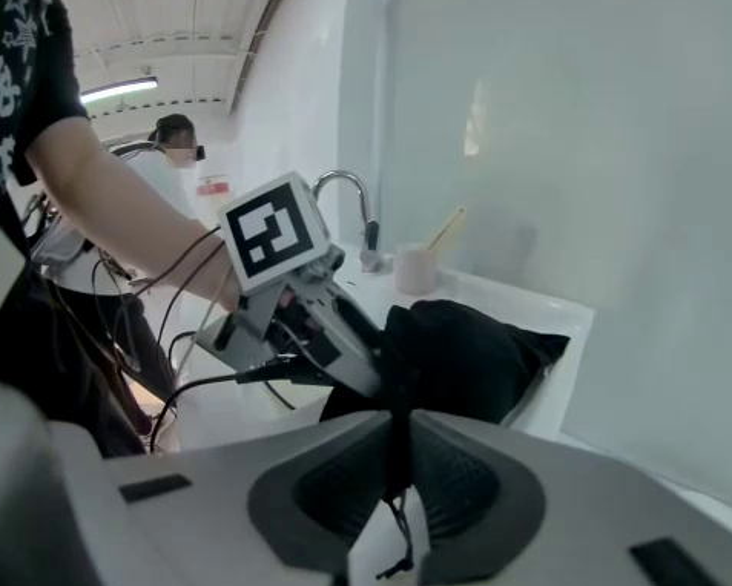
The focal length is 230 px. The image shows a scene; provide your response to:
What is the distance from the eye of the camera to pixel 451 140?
531 mm

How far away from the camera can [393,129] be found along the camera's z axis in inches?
26.89

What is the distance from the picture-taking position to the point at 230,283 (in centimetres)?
18.8

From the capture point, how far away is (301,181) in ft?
0.49

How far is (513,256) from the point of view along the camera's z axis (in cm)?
48.2

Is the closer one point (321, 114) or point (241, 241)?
point (241, 241)

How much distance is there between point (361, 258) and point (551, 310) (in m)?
0.43

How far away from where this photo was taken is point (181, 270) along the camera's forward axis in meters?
0.18

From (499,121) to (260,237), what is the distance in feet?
1.94

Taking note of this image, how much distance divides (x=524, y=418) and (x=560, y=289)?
385 mm

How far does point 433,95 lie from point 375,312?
635 millimetres

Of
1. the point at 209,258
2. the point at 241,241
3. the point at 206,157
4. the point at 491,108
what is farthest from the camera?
the point at 206,157

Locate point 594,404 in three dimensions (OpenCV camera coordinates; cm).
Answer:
(54.4, 27.4, 36.9)

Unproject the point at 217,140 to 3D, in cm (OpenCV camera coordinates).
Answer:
(-239.8, -237.0, 301.6)

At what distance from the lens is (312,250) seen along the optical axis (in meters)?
0.15

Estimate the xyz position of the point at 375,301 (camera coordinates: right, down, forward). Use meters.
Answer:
(0.020, 0.019, 0.510)

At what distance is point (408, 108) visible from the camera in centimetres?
61.2

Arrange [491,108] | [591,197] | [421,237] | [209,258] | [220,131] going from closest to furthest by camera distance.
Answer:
[209,258] < [591,197] < [491,108] < [421,237] < [220,131]

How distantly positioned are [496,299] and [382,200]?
0.57 meters

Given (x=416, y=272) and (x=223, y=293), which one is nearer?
(x=223, y=293)

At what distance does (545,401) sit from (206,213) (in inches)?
60.89

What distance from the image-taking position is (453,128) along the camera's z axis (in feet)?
1.70

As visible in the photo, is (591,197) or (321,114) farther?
(321,114)
